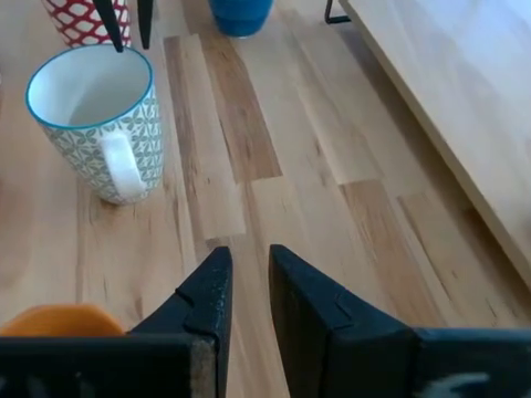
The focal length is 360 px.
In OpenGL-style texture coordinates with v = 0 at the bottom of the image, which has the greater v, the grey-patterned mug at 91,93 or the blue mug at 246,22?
The blue mug.
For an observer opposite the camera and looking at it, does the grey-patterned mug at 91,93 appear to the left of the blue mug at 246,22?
No.
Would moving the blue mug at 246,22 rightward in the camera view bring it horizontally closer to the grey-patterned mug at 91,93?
No.
